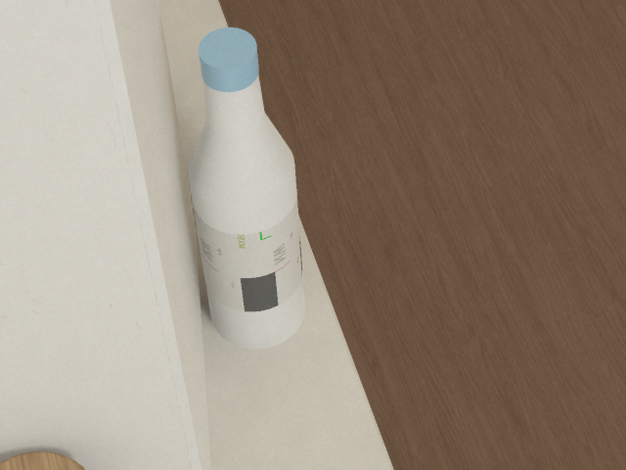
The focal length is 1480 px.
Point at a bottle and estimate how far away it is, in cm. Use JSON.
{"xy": [245, 201], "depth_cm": 81.0}
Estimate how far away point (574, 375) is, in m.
1.775
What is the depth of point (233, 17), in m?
2.180
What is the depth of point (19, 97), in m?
0.544
